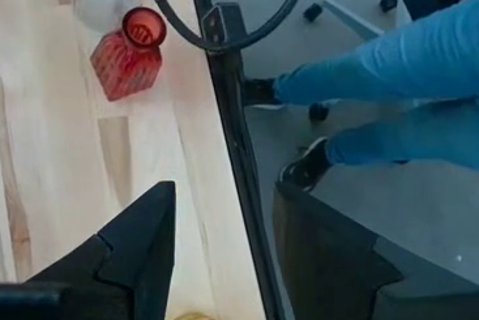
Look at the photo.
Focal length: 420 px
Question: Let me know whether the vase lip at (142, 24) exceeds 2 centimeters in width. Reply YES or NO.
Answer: YES

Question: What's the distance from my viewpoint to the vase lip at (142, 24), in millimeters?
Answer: 349 millimeters

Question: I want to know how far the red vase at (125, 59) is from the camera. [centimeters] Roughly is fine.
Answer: 38 centimeters

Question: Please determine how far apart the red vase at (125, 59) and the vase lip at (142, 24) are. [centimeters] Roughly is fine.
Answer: 4 centimeters

